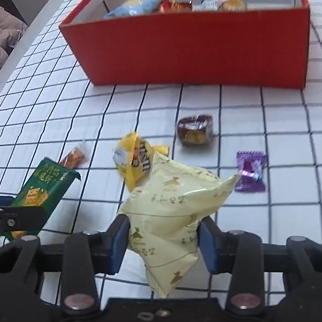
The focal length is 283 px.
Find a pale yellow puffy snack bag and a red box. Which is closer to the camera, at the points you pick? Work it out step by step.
Pale yellow puffy snack bag: pixel (174, 210), depth ~ 12.9 cm
Red box: pixel (191, 52), depth ~ 29.2 cm
Compare the depths: 12.9 < 29.2
Answer: pale yellow puffy snack bag
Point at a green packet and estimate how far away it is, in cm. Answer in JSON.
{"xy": [45, 189], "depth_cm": 22.4}
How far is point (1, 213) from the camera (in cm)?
15.7
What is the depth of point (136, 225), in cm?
13.2
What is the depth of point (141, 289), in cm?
22.4
